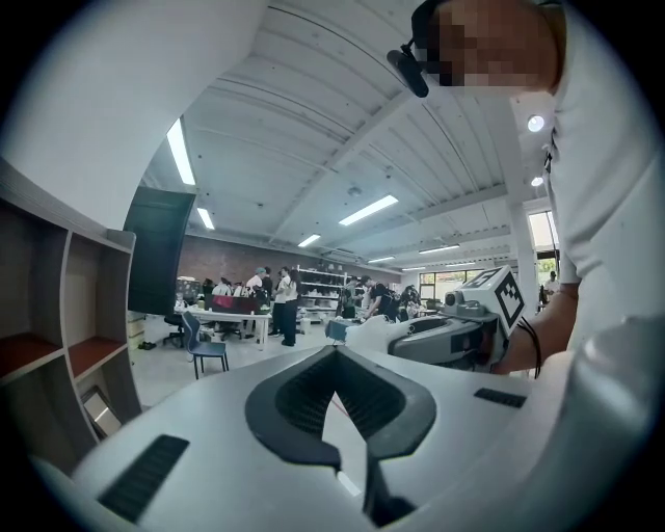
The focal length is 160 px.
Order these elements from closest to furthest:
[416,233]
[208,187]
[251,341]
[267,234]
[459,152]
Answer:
1. [459,152]
2. [208,187]
3. [251,341]
4. [416,233]
5. [267,234]

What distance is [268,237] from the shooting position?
185.40 inches

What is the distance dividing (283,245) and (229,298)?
314.7cm

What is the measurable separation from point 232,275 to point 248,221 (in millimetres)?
1684

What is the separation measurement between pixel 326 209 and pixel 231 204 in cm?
216.6

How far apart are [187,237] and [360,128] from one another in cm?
518.7

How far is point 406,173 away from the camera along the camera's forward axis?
1945 millimetres

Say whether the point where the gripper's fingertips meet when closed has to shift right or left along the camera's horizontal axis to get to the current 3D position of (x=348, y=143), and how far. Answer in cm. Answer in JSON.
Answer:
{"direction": "right", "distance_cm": 18.4}

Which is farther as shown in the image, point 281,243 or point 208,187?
point 281,243

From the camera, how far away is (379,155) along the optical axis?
171.7 centimetres

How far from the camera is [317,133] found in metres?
1.468

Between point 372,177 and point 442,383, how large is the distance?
8.583 feet

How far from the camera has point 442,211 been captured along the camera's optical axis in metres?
2.507

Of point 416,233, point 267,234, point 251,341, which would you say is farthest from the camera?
point 267,234

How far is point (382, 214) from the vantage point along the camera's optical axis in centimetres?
326.7

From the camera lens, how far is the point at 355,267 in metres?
5.045

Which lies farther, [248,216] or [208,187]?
[248,216]

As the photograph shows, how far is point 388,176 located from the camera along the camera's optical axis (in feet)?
6.835

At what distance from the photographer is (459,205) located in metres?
2.227

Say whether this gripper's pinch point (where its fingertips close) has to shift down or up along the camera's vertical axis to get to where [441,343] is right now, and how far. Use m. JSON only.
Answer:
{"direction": "down", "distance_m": 0.025}

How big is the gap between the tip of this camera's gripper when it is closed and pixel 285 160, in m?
2.457

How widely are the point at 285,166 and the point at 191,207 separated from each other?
1.731 metres

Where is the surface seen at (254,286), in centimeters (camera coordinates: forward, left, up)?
(240.6, 127.6, -31.2)

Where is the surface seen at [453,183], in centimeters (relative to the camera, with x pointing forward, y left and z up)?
(192.3, -192.3, 132.9)

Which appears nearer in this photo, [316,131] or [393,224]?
[316,131]

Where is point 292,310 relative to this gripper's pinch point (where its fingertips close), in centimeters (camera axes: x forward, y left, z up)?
(323.4, 87.7, -89.9)

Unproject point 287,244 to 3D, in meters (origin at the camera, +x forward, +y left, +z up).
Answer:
(4.976, 1.453, 0.743)
